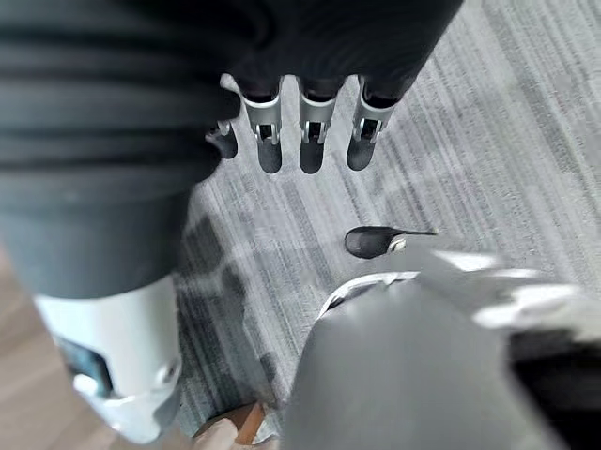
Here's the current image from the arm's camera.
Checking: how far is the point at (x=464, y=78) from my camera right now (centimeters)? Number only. 52.6
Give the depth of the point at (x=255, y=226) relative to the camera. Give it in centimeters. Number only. 59.7
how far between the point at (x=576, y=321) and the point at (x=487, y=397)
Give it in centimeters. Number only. 7.9
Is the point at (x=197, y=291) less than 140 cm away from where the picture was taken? Yes
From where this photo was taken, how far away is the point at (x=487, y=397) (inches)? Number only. 3.7
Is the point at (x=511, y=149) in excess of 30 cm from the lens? Yes
